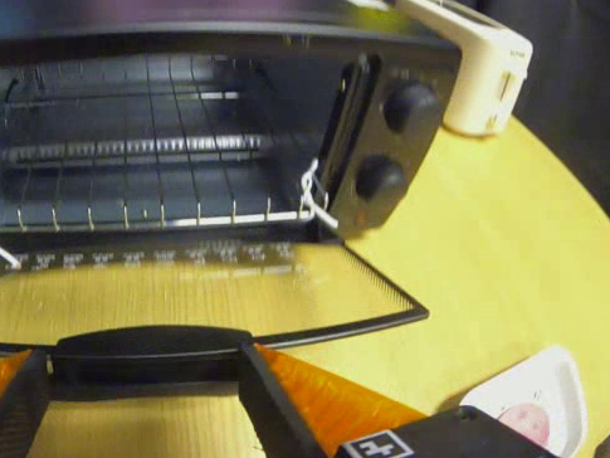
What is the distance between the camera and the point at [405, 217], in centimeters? 41.2 cm.
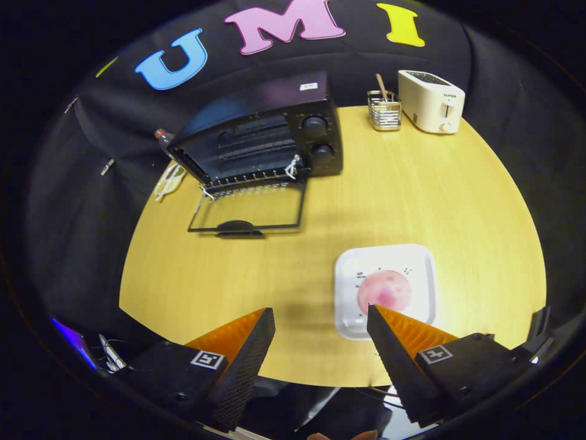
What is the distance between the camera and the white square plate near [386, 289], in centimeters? 24.7 cm.
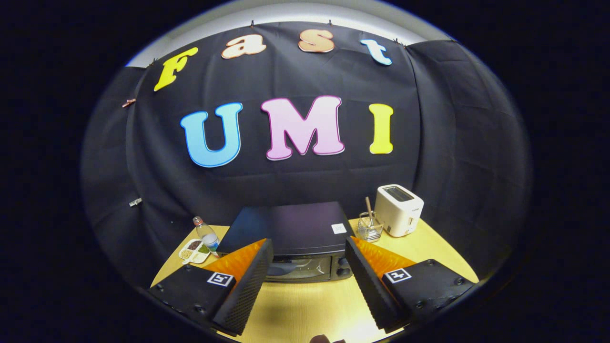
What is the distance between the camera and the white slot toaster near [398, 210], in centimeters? 50.0 cm.
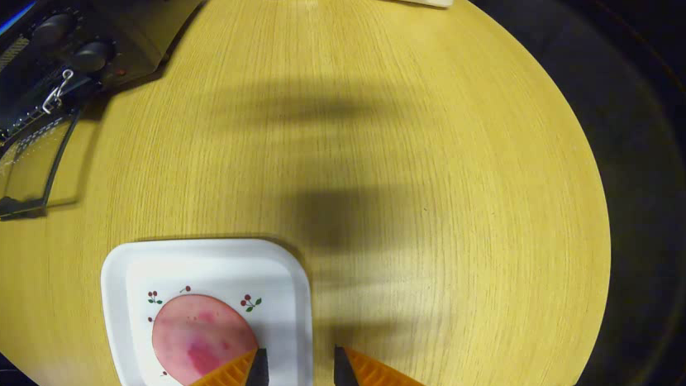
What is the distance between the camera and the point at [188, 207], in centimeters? 15.7 cm.
